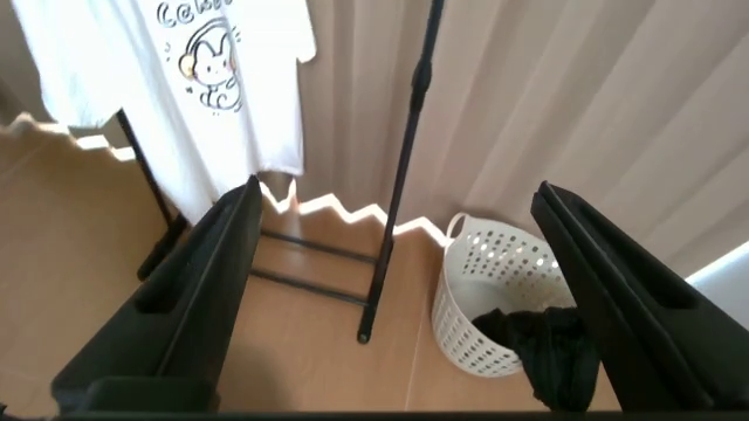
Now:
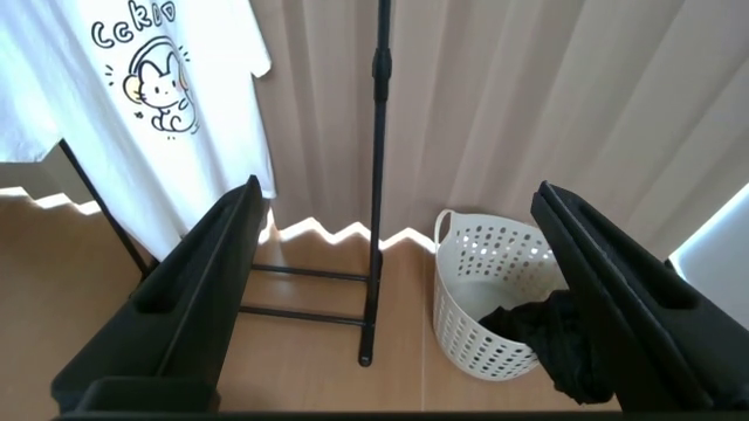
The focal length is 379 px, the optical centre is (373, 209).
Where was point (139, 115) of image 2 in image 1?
[189, 90]
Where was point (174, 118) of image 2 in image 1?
[221, 96]
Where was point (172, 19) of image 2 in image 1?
[229, 2]
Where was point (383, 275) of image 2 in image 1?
[391, 260]
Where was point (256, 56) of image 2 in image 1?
[304, 44]
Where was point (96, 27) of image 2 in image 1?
[162, 7]
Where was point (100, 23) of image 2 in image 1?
[165, 4]
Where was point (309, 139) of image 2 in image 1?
[341, 124]
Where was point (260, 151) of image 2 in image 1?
[295, 132]
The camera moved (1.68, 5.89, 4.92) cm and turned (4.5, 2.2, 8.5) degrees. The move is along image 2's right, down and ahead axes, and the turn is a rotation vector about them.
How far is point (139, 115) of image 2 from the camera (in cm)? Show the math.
Match in image 1: (189, 90)
Lens distortion: small
With the camera's turn undone = (189, 90) rotated by (-4.5, -2.2, -8.5) degrees = (161, 149)
Parallax in y = 149 - 115 = 34 px
Pixels from centre = 149 - 209 = -60 px
Depth = (focal length * move down - pixels from centre * move ahead) / parallax = (379 * 5.89 - (-60) * 4.92) / 34 = (2232.31 - (-295.2)) / 34 = 2527.51 / 34 = 74.3 cm
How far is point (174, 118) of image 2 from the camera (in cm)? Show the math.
Match in image 1: (221, 96)
Lens distortion: small
With the camera's turn undone = (221, 96) rotated by (-4.5, -2.2, -8.5) degrees = (194, 151)
Parallax in y = 151 - 118 = 33 px
Pixels from centre = 151 - 209 = -58 px
Depth = (focal length * move down - pixels from centre * move ahead) / parallax = (379 * 5.89 - (-58) * 4.92) / 33 = (2232.31 - (-285.36)) / 33 = 2517.67 / 33 = 76.3 cm
